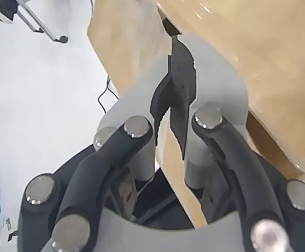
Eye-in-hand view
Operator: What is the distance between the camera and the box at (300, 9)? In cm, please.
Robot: Maybe 15.7 centimetres.
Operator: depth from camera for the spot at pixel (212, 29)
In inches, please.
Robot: It's about 8.3 inches away.
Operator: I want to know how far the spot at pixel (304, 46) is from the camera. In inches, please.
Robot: Its depth is about 6.2 inches.
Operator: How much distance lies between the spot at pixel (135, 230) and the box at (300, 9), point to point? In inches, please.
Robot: Best guess: 6.6 inches.
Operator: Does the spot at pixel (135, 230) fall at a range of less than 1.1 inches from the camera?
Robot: no
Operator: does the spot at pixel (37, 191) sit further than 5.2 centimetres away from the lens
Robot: yes
